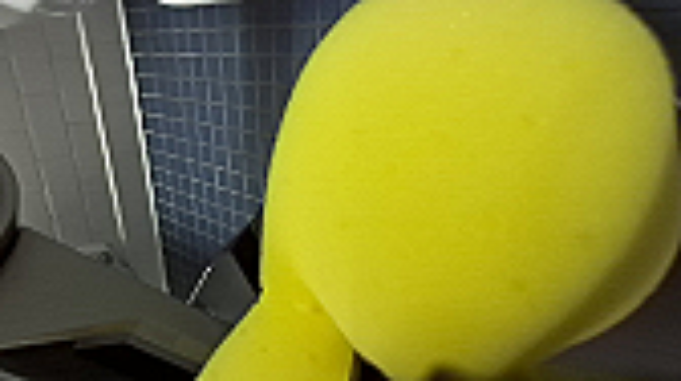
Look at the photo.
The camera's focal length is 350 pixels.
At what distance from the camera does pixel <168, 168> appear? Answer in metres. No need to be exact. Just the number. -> 1.01
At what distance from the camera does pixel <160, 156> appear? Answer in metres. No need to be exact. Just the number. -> 1.01
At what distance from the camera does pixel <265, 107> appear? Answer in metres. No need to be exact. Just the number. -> 0.72
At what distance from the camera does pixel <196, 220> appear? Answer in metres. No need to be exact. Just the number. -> 1.00
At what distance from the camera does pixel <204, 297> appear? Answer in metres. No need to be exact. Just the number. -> 0.56
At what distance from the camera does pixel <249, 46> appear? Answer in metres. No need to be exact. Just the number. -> 0.70
